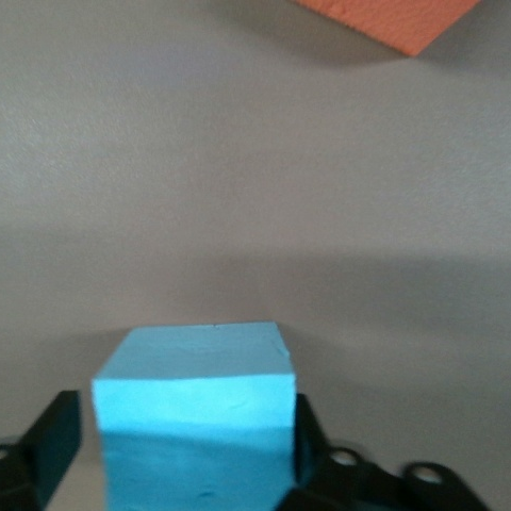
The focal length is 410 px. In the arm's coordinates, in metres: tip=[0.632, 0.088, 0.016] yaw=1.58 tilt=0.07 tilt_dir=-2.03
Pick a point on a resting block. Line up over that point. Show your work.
Resting block: pixel (195, 401)
Going straight down, the gripper lands at: (186, 407)
Offset right in the image ≈ 0.007 m
Offset up in the image ≈ 0.018 m
Image right, in the arm's axes = (cos(yaw), sin(yaw)) = (cos(1.58), sin(1.58)) = (-0.009, 1.000)
Image up, in the arm's axes = (-sin(yaw), cos(yaw)) = (-1.000, -0.009)
Move = offset right · image right + offset up · image up = 0.007 · (-0.009, 1.000) + 0.018 · (-1.000, -0.009) = (-0.018, 0.007) m
Target = tip + move = (0.632, 0.088) + (-0.018, 0.007) = (0.614, 0.095) m
Length of the move = √((-0.018)² + 0.007²) = 0.019 m
Lined up already (within 0.02 m)? 0.019 < 0.02, so yes
